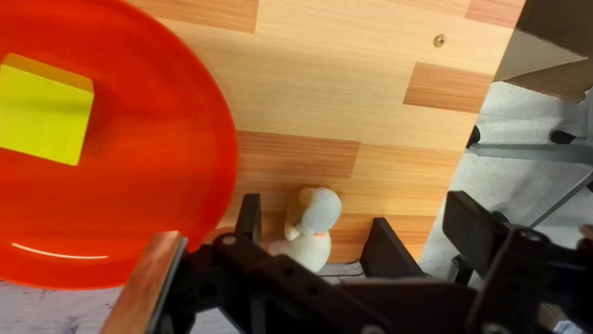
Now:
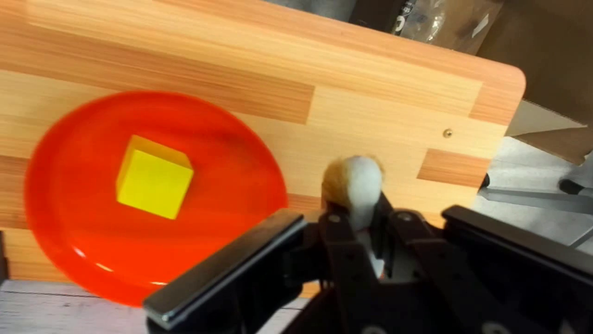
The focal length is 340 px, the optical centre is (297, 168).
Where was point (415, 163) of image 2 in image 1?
[400, 83]
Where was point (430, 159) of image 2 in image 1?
[419, 77]
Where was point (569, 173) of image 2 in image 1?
[560, 123]
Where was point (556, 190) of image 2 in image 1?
[547, 142]
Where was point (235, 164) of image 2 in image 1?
[162, 92]
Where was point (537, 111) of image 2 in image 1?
[533, 43]
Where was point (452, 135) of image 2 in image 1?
[446, 43]
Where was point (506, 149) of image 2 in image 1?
[496, 101]
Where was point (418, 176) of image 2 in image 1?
[404, 101]
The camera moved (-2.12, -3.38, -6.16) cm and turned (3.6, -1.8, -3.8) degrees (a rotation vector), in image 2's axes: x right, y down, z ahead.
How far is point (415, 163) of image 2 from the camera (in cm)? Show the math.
Same point in image 1: (400, 83)
Lens distortion: small
Without the rotation = (400, 83) rotated by (-3.6, 1.8, 3.8) degrees = (415, 112)
Shift in y = 112 − 163 = -51 px
Pixels from centre = 112 − 168 = -56 px
Depth = (focal length × move down − pixels from centre × move ahead) / shift = (340 × (-3.38) − (-56) × (-6.16)) / (-51) = (-1149.2 − 344.96) / (-51) = -1494.16 / (-51) = 29.3 cm
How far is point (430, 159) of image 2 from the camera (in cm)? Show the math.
Same point in image 1: (419, 77)
Lens distortion: small
Without the rotation = (419, 77) rotated by (-3.6, 1.8, 3.8) degrees = (434, 107)
Shift in y = 107 − 159 = -52 px
Pixels from centre = 107 − 168 = -61 px
Depth = (focal length × move down − pixels from centre × move ahead) / shift = (340 × (-3.38) − (-61) × (-6.16)) / (-52) = (-1149.2 − 375.76) / (-52) = -1524.96 / (-52) = 29.3 cm
